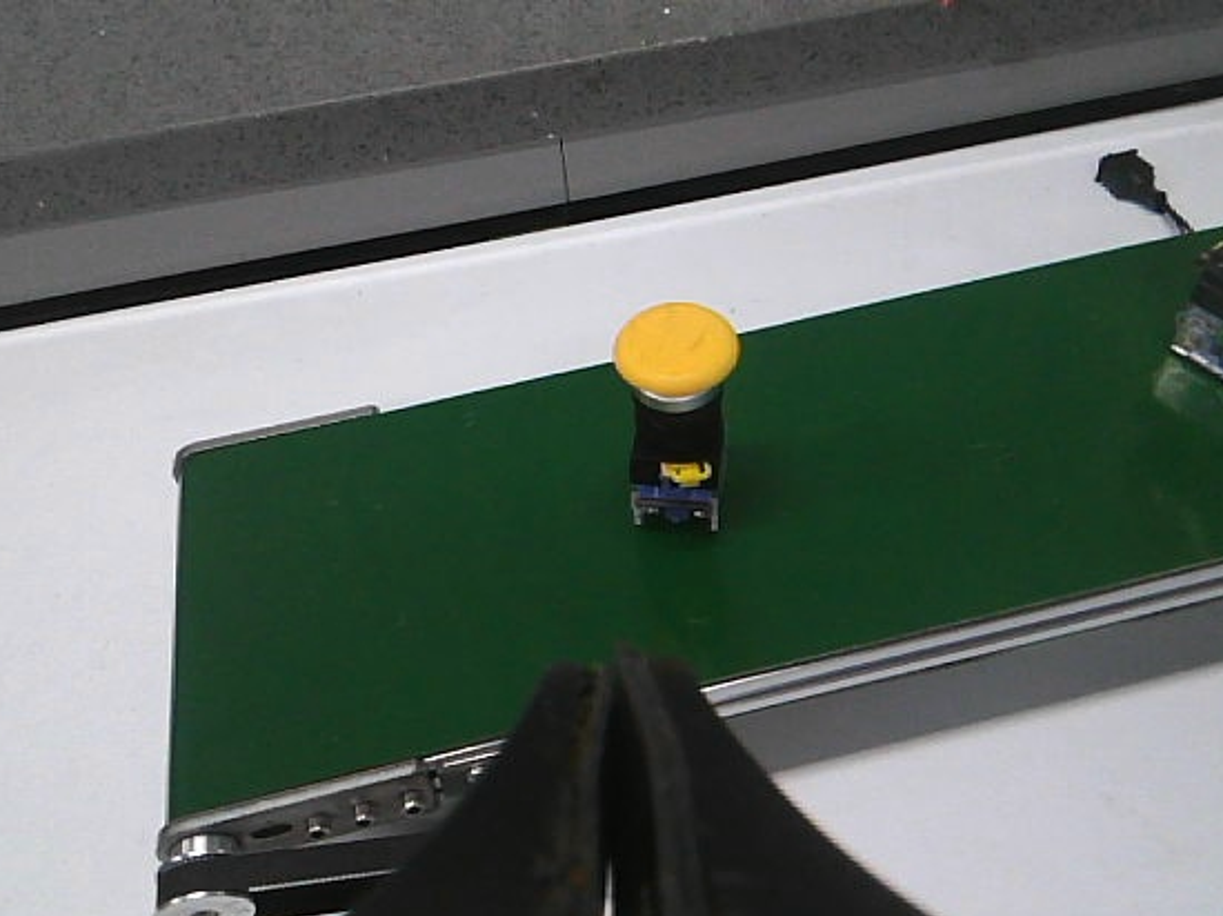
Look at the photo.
closer one? the green conveyor belt / the orange-yellow mushroom-capped button near [677, 350]
Answer: orange-yellow mushroom-capped button
What gripper opening do I need for the orange-yellow mushroom-capped button near [677, 350] (centimetres)? Leave out the unit.
Answer: 3.7
